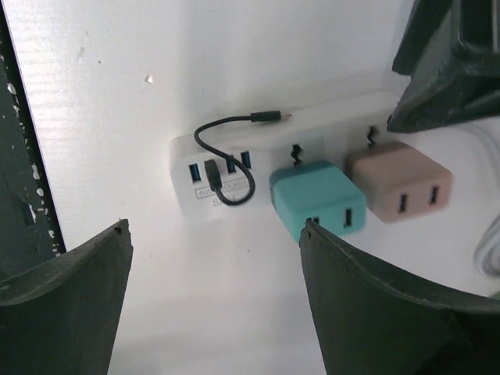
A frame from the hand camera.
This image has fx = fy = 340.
Q1. If x runs from the photo's left edge rightward, is the white power strip's x minus the plug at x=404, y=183's x negative?
A1. yes

Q2. Filling the blank in 'the plug is to the ___ of the teal adapter', which word makes it false, left or right?
A2. left

Q3. Would it be wrong to say the white power strip is in the right half of the picture?
A3. no

